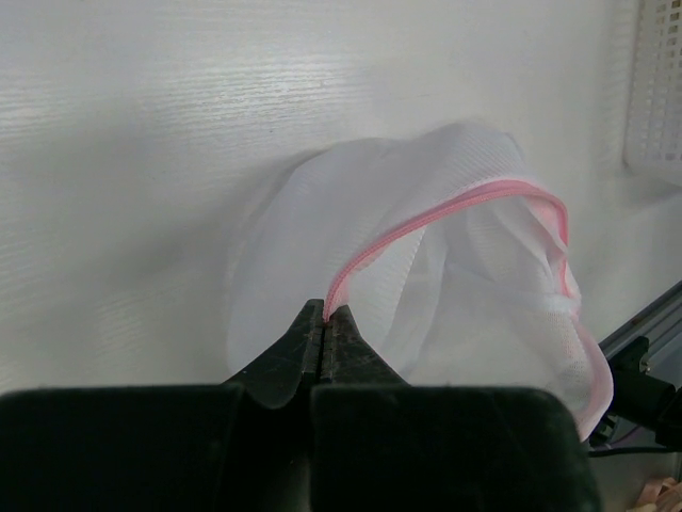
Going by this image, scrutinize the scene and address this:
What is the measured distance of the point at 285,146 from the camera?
0.229 metres

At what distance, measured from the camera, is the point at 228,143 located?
0.211 meters

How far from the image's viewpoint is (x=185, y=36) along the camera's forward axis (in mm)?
190

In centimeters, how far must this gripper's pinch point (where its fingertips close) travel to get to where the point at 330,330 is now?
3.9

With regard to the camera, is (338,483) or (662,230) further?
(662,230)

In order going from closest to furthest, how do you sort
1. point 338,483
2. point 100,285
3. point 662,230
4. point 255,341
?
point 338,483
point 100,285
point 255,341
point 662,230

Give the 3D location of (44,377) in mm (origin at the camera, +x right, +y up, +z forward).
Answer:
(-136, -52, 187)

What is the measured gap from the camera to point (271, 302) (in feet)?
0.736

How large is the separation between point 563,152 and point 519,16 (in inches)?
5.11

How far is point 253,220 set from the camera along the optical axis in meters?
0.227

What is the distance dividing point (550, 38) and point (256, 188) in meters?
0.283

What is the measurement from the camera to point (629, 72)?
0.418 metres

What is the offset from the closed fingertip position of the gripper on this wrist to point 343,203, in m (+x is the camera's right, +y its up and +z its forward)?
(0.006, 0.049, 0.087)

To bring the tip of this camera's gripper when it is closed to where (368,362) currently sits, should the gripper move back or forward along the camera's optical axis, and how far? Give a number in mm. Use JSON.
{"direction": "back", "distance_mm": 61}

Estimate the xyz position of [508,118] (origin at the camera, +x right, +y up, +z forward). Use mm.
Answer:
(131, 114, 329)

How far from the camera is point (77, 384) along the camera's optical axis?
19.5 cm

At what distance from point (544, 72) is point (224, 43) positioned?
0.884ft

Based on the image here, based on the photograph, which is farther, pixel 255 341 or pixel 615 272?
pixel 615 272

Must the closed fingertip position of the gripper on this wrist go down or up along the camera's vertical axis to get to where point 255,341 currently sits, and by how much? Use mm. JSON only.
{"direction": "down", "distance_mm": 28}

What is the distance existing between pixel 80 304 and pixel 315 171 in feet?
0.446

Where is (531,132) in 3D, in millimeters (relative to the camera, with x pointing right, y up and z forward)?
(157, 109, 348)

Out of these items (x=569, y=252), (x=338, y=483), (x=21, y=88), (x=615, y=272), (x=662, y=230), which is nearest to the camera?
(x=338, y=483)

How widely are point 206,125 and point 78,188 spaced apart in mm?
64

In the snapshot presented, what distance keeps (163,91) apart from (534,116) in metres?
0.292

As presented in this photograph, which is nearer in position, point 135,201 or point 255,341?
point 135,201

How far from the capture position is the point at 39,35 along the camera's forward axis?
162mm

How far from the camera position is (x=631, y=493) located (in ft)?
2.255
